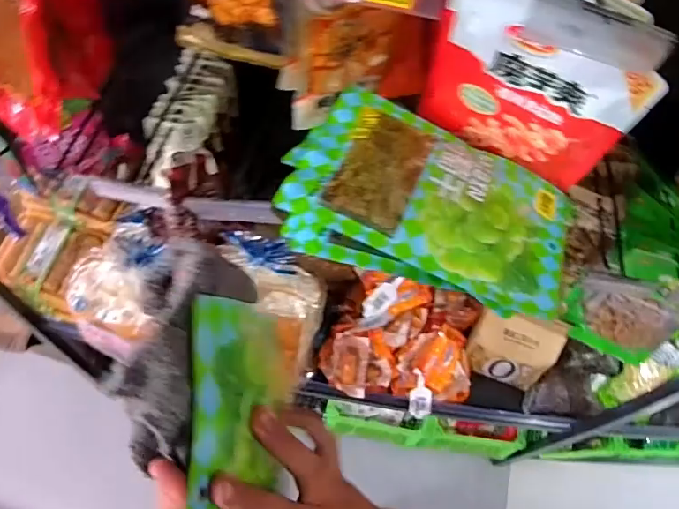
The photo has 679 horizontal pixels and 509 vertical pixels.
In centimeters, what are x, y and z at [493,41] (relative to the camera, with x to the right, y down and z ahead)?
(12.7, -16.8, 40.0)

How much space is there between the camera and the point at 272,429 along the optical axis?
26.0cm

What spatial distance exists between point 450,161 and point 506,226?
80 mm

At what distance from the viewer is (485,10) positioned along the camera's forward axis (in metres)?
0.384

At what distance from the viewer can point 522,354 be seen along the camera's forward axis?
950mm

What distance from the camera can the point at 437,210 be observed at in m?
0.461

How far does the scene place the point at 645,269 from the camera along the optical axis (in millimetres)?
636

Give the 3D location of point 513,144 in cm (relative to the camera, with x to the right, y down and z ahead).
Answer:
(17.2, -10.6, 50.7)

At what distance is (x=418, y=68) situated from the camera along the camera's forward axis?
58.0cm

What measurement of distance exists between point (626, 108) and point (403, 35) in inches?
9.64

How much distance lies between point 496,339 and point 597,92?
2.106 ft

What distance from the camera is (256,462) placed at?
26.1 cm

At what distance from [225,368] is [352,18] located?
0.338m

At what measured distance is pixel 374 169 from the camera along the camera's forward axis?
476 millimetres

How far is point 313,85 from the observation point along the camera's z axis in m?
0.516

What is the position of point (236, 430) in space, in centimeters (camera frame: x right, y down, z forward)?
(-4.7, 8.3, 24.3)

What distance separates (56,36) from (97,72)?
83mm
